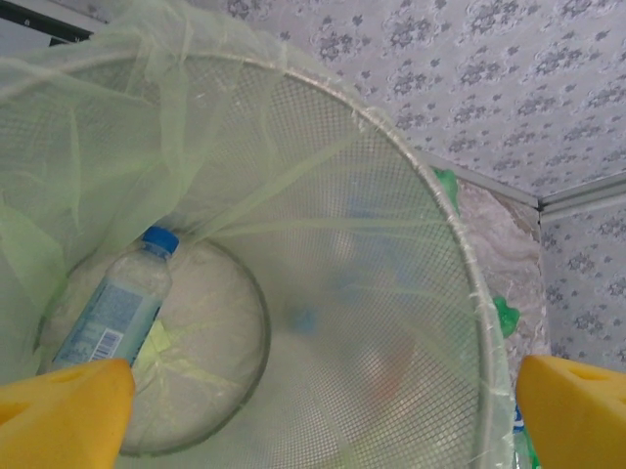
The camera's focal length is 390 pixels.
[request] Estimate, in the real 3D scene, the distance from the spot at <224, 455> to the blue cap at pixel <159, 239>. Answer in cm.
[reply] 20.3 centimeters
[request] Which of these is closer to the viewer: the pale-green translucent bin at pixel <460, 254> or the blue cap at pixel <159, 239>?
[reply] the pale-green translucent bin
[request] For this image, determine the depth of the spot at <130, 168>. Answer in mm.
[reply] 219 millimeters
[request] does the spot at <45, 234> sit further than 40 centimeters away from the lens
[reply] no
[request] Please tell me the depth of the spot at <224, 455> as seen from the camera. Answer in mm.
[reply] 327 millimeters
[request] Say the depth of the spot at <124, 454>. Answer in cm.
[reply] 34.1 centimeters
